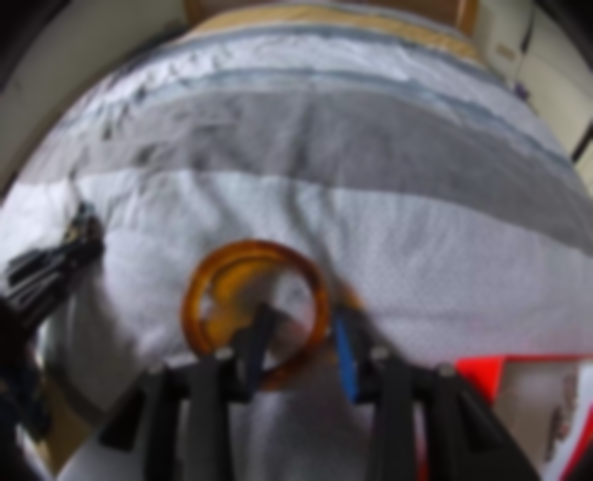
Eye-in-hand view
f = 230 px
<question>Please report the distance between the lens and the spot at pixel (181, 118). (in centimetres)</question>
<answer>About 19.0 cm</answer>
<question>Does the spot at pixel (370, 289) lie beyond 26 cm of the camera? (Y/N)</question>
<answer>N</answer>
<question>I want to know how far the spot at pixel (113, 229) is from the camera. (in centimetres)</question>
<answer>About 12.9 cm</answer>
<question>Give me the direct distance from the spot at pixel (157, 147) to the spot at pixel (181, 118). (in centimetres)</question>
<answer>About 5.3 cm</answer>
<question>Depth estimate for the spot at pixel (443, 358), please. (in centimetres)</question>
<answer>About 8.8 cm</answer>
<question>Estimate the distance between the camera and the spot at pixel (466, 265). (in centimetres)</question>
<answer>About 10.7 cm</answer>
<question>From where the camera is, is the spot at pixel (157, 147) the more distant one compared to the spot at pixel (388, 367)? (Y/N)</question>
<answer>Y</answer>
